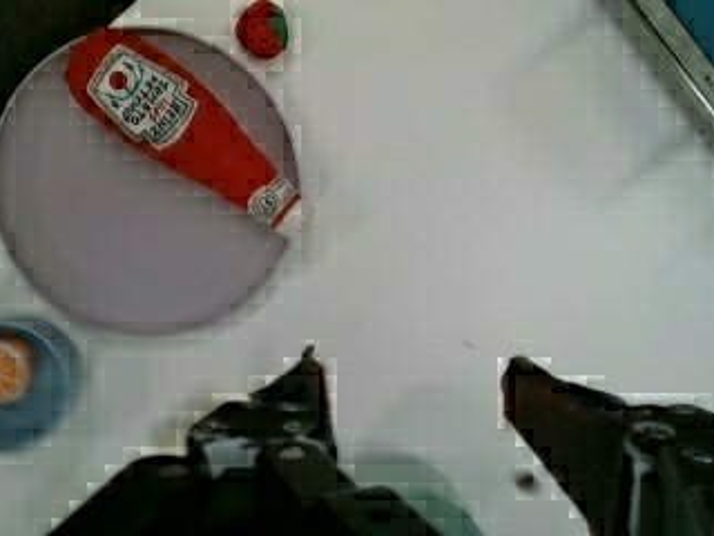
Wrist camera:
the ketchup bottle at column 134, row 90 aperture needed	65 millimetres.
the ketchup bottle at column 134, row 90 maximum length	217 millimetres.
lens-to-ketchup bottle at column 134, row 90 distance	539 millimetres.
